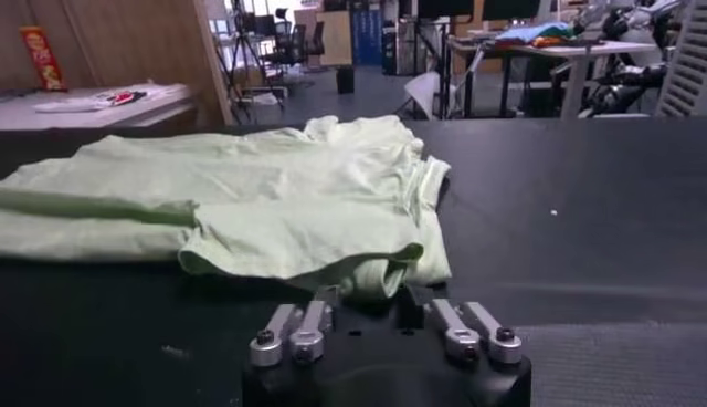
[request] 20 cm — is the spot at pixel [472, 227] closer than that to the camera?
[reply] no
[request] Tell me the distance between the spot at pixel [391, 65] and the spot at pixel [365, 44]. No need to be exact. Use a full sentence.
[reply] The real-world distance between the spot at pixel [391, 65] and the spot at pixel [365, 44] is approximately 131 cm.
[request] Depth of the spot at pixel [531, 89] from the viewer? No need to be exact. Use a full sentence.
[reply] From the viewpoint of this photo, the spot at pixel [531, 89] is 353 cm away.
